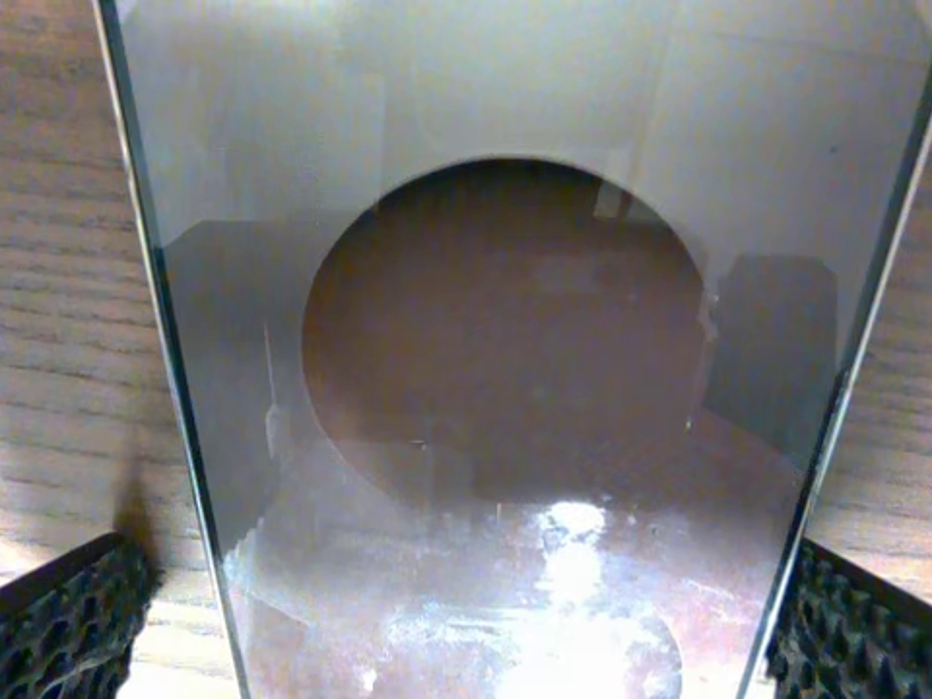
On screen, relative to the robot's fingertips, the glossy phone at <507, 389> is higher.
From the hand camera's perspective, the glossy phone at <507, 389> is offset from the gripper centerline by 4cm up.
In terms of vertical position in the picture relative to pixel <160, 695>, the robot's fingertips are further up.
